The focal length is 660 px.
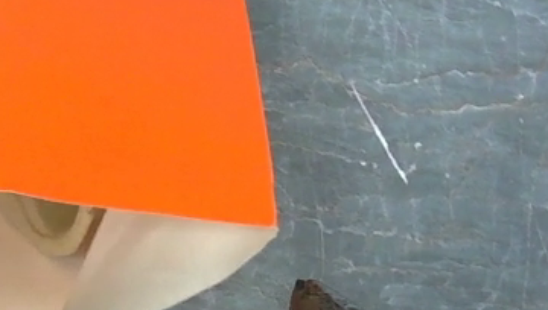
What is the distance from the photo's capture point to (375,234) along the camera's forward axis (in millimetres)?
408

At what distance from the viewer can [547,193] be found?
0.431 m

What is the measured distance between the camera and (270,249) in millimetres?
395

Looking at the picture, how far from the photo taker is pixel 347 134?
0.414 m

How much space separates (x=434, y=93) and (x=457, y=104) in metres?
0.015

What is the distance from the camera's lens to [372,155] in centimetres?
41.5

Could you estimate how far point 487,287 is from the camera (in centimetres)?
41.5

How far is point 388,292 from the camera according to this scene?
404 mm

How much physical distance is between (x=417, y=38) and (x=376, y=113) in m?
0.053

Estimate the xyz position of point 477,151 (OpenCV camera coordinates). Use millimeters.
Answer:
(118, -1, 427)

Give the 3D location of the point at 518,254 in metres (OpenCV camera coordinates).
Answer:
(0.141, 0.060, 0.422)

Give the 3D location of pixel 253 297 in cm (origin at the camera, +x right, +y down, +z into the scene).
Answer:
(-1.3, 8.4, 38.8)

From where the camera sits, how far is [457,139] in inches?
16.77

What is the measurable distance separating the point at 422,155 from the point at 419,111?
0.088 ft

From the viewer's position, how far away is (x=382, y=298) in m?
0.402
